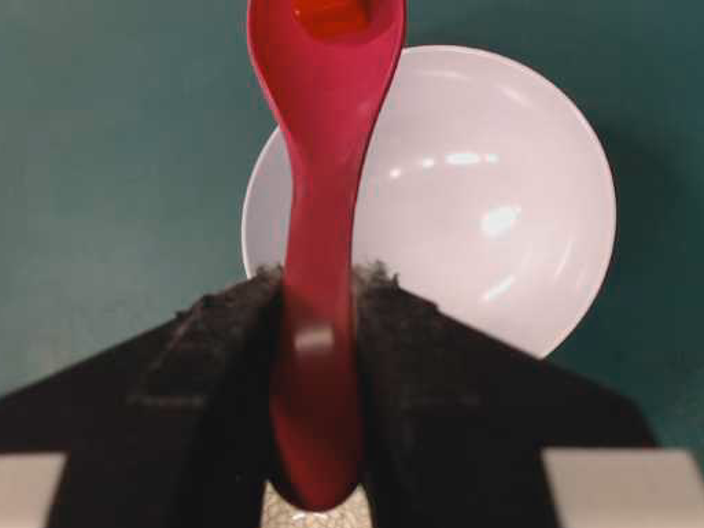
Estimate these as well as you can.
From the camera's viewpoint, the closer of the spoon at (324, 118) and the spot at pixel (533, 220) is the spoon at (324, 118).
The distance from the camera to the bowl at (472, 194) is 418 millimetres.
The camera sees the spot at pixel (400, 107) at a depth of 411 millimetres.
